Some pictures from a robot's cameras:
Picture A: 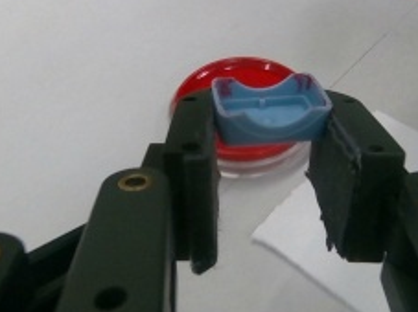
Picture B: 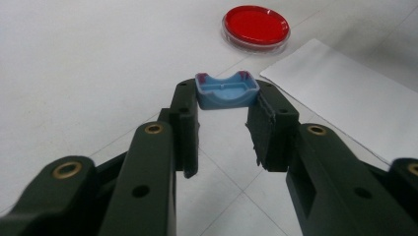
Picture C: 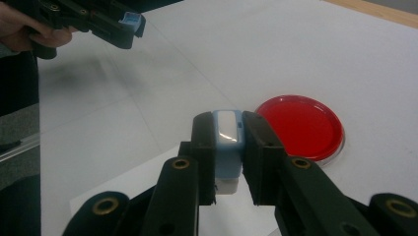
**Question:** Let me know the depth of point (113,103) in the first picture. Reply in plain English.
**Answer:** Looks like 0.245 m.

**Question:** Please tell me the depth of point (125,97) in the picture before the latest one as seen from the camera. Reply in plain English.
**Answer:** About 0.189 m.

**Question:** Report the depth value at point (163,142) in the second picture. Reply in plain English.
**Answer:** Close to 0.071 m.

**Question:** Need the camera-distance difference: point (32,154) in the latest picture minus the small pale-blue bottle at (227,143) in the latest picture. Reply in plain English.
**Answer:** 0.937 m more distance.

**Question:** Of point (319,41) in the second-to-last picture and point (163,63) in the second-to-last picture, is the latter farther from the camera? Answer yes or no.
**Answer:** no

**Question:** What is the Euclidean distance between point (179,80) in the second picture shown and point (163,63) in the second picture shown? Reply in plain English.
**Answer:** I get 0.030 m.

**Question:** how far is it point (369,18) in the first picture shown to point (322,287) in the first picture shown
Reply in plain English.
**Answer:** Approximately 0.203 m.

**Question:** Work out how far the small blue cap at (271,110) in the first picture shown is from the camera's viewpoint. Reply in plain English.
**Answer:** The small blue cap at (271,110) in the first picture shown sits about 0.087 m away.

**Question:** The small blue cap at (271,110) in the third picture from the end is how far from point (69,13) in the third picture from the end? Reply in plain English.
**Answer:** Just about 0.272 m.

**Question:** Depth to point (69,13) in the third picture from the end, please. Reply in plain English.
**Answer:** About 0.311 m from the camera.

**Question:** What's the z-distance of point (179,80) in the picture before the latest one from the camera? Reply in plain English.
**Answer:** 0.206 m or so.

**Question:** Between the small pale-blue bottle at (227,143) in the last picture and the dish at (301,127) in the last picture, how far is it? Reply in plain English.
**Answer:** Approximately 0.130 m.

